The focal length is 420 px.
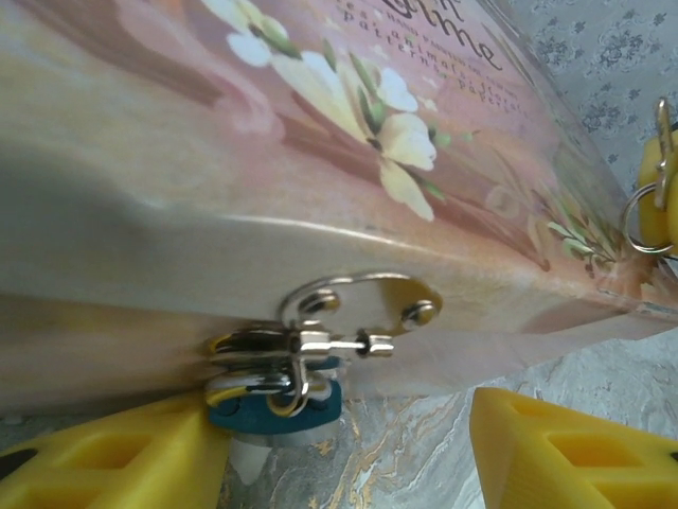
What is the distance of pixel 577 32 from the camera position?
53.3 centimetres

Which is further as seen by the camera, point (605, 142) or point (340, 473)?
point (605, 142)

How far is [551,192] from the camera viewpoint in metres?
0.089

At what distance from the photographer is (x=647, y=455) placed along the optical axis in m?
0.062

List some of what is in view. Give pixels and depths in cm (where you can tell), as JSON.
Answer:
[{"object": "padlock", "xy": [257, 415], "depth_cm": 7.6}, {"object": "marbled table", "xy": [424, 435], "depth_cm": 15.0}, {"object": "silver clasp", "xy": [355, 313], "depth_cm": 6.1}, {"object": "key", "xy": [662, 148]}, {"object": "silver ring", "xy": [641, 220]}]

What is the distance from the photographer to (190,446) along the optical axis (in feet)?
0.240

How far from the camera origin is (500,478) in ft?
0.253

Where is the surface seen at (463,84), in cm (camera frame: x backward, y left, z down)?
(-8.9, -2.7, -3.7)

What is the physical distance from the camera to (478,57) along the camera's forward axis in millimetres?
105

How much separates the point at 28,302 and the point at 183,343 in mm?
23

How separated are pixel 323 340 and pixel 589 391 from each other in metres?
0.242

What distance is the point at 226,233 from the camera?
41mm

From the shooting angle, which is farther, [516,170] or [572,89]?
[572,89]

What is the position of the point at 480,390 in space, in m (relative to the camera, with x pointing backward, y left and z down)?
(-0.088, -0.030, 0.029)

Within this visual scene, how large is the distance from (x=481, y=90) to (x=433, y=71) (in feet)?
0.060

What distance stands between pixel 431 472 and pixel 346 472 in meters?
0.037

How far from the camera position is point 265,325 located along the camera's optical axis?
64 mm

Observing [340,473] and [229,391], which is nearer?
[229,391]
